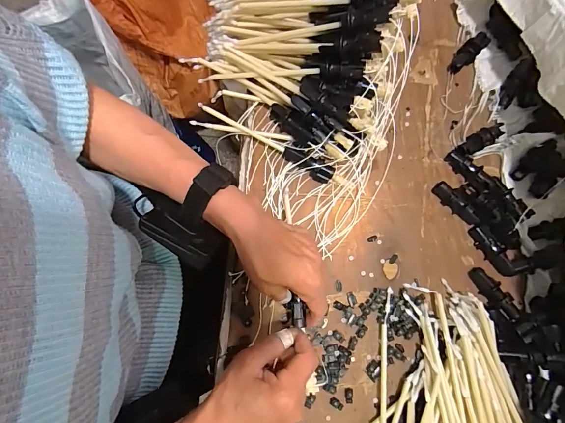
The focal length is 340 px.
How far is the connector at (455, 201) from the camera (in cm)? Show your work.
Edge pixels: (435, 184), (475, 224)
Actual span: about 7.1 cm
Span in pixels = sqrt((475 - 435)^2 + (224 - 184)^2) = 57 px
Depth = focal length * actual span / span in pixels = 340 * 7.1 / 57 = 42.4 cm
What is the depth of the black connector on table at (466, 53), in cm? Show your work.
Edge pixels: (485, 33), (449, 73)
Actual span: about 7.4 cm
Span in pixels = sqrt((485 - 449)^2 + (73 - 33)^2) = 54 px
Depth = focal length * actual span / span in pixels = 340 * 7.4 / 54 = 46.6 cm
